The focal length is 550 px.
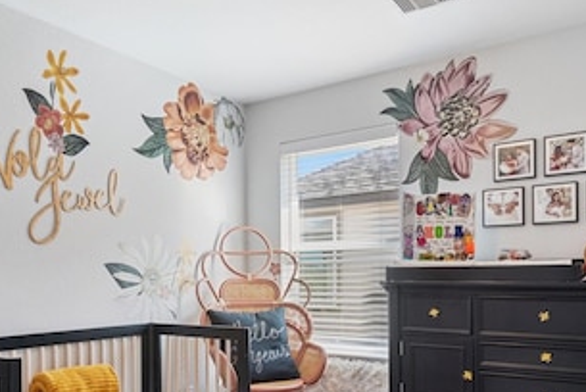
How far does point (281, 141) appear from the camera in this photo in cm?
425

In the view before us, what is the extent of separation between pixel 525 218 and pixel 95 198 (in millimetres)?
2432

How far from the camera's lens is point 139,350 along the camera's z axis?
123 inches

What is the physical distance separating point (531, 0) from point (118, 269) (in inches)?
101

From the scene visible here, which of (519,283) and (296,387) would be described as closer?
(519,283)

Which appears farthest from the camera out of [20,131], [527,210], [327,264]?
[327,264]

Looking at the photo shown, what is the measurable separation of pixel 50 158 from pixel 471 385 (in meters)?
2.45

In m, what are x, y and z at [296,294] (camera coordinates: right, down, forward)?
(0.02, 0.75, 4.06)

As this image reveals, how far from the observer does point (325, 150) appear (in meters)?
4.07

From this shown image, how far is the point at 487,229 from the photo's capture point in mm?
3358

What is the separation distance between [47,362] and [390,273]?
6.17 feet

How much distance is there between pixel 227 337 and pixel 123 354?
648 mm

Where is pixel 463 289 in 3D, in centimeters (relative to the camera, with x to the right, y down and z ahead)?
(86, 49, 285)

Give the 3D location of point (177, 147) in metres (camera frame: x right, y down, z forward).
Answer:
(-0.78, -0.31, 3.72)

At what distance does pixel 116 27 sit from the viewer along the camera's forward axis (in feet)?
9.92

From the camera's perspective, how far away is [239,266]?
162 inches

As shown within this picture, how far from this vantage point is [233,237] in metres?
4.17

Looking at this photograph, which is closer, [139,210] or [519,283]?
[519,283]

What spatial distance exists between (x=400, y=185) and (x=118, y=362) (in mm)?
2092

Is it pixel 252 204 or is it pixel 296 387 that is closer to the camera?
pixel 296 387

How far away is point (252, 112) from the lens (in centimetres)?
443

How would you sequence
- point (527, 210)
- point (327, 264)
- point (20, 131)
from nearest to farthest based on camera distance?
point (20, 131) → point (527, 210) → point (327, 264)

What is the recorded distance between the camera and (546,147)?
3269 millimetres
